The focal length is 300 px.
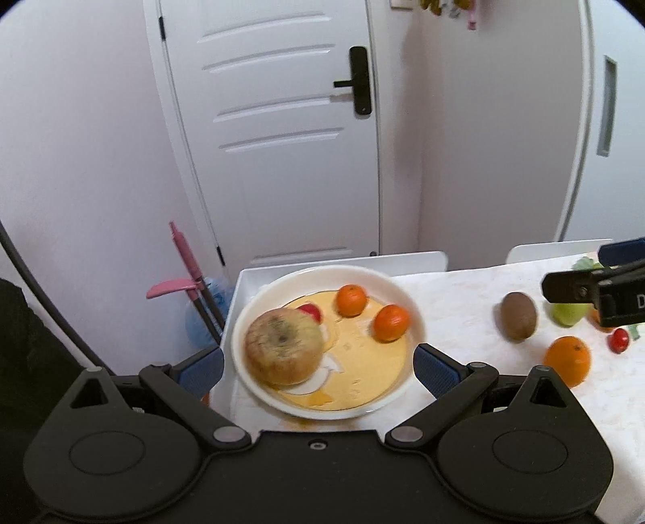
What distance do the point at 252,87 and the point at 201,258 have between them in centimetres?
77.8

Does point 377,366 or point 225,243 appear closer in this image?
point 377,366

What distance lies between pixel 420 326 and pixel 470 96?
723mm

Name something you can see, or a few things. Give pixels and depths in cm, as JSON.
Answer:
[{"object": "plate", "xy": [400, 294], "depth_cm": 33.3}, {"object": "table", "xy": [463, 298], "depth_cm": 35.2}]

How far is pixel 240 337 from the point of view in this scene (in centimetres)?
29.7

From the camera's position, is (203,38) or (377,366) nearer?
(377,366)

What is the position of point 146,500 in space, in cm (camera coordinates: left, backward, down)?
(3.1, -3.6, 3.9)

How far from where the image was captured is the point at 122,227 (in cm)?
73.2

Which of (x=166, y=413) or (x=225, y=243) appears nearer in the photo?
(x=166, y=413)

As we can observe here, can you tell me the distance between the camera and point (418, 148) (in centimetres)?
110.0

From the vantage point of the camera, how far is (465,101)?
676 mm

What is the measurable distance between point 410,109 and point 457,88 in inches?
12.66

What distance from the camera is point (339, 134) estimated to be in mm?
1066

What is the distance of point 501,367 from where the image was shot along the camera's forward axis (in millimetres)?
268

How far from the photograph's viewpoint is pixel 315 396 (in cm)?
26.9

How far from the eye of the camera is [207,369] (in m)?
0.12

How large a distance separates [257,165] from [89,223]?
2.345 feet

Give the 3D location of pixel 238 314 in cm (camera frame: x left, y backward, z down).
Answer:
(9.2, -33.3, 4.0)
